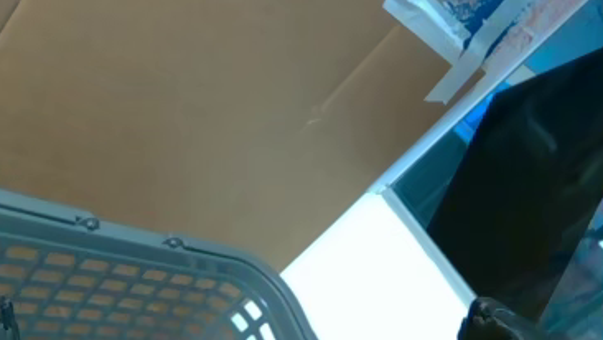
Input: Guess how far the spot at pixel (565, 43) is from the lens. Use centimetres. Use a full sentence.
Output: In this image, the depth of the spot at pixel (565, 43) is roughly 80.6 centimetres.
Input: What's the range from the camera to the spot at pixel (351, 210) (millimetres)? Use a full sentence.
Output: Along the camera's viewing axis, the spot at pixel (351, 210) is 890 millimetres out.
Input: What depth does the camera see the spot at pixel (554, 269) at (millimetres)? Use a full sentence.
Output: The distance from the camera to the spot at pixel (554, 269) is 739 millimetres.
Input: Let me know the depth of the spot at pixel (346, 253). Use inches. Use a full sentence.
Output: The spot at pixel (346, 253) lies at roughly 35.4 inches from the camera.
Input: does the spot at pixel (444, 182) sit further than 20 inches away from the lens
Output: Yes.
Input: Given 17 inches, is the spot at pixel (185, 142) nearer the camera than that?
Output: No.
